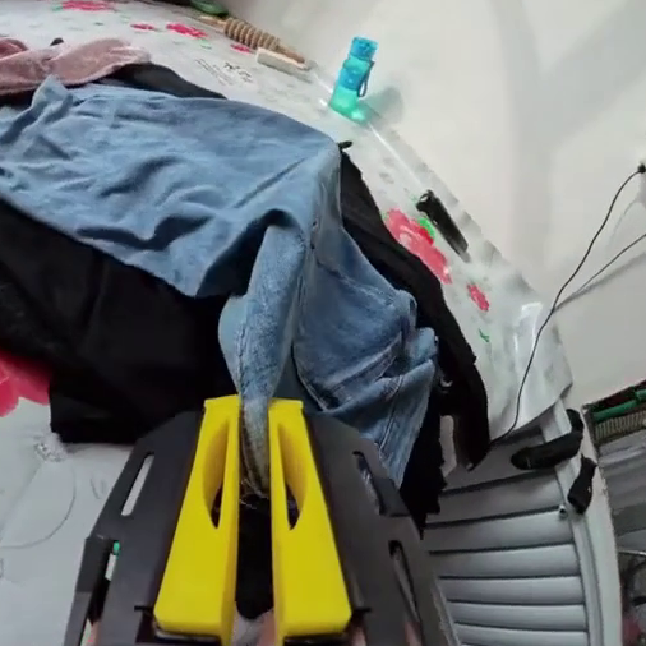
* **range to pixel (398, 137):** 1189 mm
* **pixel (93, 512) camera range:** 254 mm
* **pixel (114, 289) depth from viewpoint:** 342 mm
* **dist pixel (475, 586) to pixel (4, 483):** 1543 mm
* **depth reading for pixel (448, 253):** 1036 mm
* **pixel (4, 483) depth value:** 216 mm
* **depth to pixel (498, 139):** 989 mm
